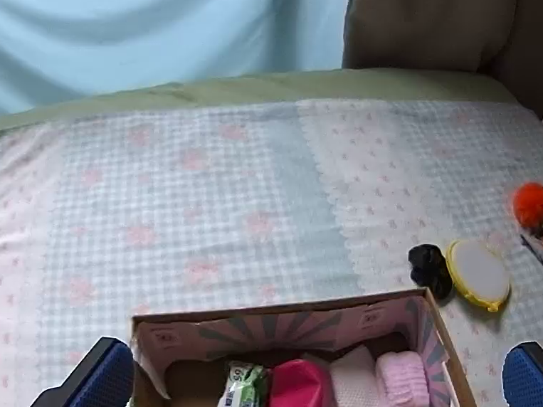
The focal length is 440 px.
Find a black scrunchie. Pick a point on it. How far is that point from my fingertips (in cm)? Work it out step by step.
Where the fingertips would meet: at (321, 332), depth ≈ 13.1 cm
Black scrunchie: at (428, 266), depth ≈ 56.9 cm
Ahead = object depth - fingertip depth = 56.9 - 13.1 = 43.8 cm
Right of the fingertips ≈ 14.2 cm
Down from the fingertips ≈ 2.9 cm
Total distance = √(ahead² + right² + down²) = √(43.8² + 14.2² + 2.9²) = 46.1 cm
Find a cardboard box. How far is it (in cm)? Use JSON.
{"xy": [183, 353], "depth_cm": 46.0}
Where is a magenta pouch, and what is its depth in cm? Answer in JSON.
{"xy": [302, 385], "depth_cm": 42.4}
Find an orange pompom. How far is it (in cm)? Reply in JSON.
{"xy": [535, 205], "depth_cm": 64.3}
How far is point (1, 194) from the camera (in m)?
0.597
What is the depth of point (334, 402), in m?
0.460
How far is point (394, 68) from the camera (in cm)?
96.4
